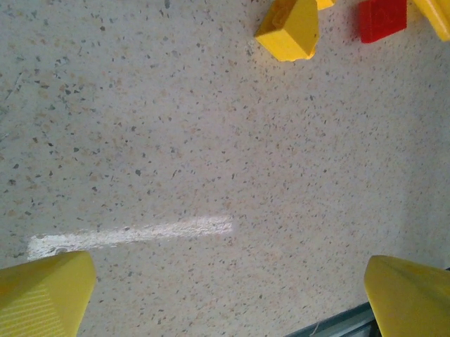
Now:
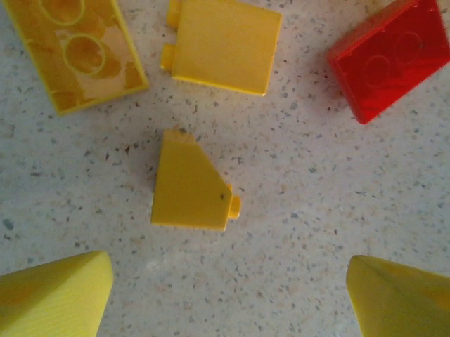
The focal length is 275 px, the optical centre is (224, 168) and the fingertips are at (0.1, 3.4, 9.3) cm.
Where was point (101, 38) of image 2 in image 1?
out of view
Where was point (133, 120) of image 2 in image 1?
out of view
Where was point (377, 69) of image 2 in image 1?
[380, 17]
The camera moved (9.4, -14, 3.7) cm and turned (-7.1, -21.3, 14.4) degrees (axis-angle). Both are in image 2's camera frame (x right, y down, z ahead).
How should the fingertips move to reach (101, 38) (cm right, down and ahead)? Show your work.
Match in image 1: out of view, so can't triangulate
Depth ≈ 9.0 cm
Right of the camera = (x − centre x) × depth / focal length = (101 − 224) × 9.0 / 275 = -4.0 cm
Down from the camera = (y − centre y) × depth / focal length = (38 − 168) × 9.0 / 275 = -4.3 cm
From the fingertips = (right, down, depth) − fingertips = (-4.0, -4.3, 9.0) − (0.1, 3.4, 9.3) = (-4.1, -7.7, -0.3) cm
If I closed now, would that point be between the fingertips? no
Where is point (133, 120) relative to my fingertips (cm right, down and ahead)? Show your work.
Match in image 1: out of view, so can't triangulate
Depth ≈ 11.8 cm
Right of the camera = (x − centre x) × depth / focal length = (133 − 224) × 11.8 / 275 = -3.9 cm
Down from the camera = (y − centre y) × depth / focal length = (120 − 168) × 11.8 / 275 = -2.1 cm
From the fingertips = (right, down, depth) − fingertips = (-3.9, -2.1, 11.8) − (0.1, 3.4, 9.3) = (-4.0, -5.5, 2.5) cm
If I closed now, would that point be between the fingertips? no
